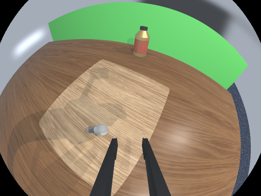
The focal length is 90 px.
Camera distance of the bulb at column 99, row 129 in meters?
0.156 metres

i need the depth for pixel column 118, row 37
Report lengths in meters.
0.476 metres

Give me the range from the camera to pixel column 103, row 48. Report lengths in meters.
0.384 metres

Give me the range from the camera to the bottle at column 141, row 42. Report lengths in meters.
0.292 metres

